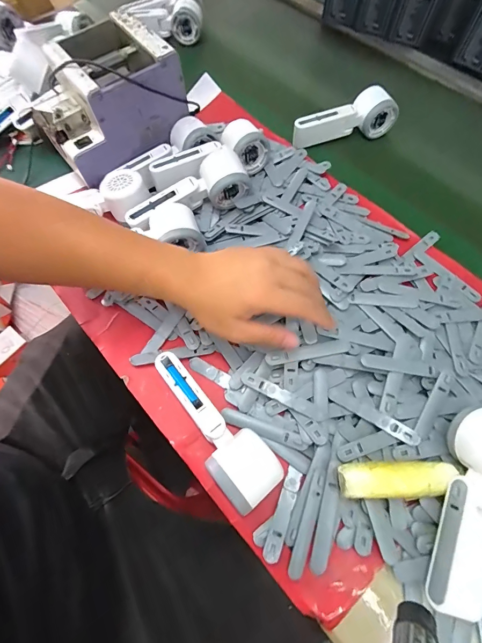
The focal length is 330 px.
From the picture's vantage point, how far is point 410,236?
442 millimetres

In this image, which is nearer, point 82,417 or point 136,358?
point 136,358

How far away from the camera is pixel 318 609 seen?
284 millimetres

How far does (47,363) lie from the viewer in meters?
0.486

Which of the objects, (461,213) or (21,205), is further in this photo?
(461,213)

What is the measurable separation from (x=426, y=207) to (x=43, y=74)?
622mm

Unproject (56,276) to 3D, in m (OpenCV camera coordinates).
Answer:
(-0.178, -0.044, 0.313)

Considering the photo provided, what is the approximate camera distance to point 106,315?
40.7cm

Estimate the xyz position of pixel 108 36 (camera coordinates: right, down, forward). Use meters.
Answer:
(-0.176, -0.378, 0.433)

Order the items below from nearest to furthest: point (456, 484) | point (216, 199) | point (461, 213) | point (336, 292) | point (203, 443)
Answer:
point (456, 484)
point (203, 443)
point (336, 292)
point (216, 199)
point (461, 213)

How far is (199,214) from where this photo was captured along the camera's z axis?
45.6 cm

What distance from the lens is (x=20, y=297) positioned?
2.873ft

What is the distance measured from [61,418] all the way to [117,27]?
52.2 centimetres

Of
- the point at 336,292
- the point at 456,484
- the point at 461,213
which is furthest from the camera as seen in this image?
the point at 461,213

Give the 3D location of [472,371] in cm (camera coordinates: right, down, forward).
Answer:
(25.0, 5.4, 35.2)

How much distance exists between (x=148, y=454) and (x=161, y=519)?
31.1cm

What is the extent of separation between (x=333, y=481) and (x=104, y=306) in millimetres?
327

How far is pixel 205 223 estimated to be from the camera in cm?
45.1

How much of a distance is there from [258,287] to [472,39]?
67.8 cm

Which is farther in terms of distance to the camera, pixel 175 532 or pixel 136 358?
pixel 175 532

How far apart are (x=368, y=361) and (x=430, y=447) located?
9.9 centimetres

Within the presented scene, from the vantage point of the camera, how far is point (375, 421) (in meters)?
0.332

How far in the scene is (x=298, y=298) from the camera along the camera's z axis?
311mm
